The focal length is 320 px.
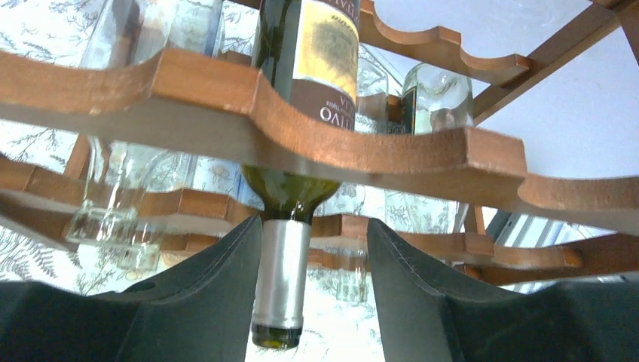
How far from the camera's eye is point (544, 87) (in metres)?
0.424

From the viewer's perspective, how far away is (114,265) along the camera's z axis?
28.3cm

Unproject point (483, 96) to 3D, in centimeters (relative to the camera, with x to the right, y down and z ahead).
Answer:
(19.6, -10.7, 38.9)

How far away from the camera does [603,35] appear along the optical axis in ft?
0.931

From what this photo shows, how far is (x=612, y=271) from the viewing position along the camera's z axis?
244 millimetres

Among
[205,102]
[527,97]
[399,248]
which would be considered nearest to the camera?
[205,102]

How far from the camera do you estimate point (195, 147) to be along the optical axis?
0.108 meters

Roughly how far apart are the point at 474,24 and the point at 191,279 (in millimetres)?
488

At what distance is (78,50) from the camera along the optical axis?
1.115 feet

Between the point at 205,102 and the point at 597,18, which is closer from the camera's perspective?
the point at 205,102

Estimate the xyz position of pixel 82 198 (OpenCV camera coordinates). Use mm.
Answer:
(-129, 8, 173)

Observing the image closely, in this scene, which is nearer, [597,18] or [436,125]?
[597,18]

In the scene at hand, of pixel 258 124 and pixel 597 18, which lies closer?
pixel 258 124

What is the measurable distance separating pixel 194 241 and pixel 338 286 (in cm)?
14.9

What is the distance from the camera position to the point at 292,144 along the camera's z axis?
0.338 feet

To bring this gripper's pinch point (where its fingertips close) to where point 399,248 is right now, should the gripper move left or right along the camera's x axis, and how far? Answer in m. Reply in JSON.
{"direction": "right", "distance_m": 0.028}

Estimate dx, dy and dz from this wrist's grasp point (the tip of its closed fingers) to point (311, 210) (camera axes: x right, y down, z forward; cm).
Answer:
(-0.4, -0.4, 4.0)

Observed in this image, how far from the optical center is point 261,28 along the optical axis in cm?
19.6

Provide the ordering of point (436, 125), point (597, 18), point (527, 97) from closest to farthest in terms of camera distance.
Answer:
point (597, 18), point (436, 125), point (527, 97)

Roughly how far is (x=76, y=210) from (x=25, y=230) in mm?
70

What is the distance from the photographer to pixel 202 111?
8.7cm

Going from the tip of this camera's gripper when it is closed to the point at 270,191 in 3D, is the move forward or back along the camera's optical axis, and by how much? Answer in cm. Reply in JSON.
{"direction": "forward", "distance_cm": 3.3}

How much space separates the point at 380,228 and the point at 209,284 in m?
0.072

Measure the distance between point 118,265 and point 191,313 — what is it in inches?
10.34

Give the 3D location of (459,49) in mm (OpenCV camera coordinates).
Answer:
(137, -134, 319)

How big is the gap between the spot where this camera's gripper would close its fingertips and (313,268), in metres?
0.203

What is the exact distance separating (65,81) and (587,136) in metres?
0.543
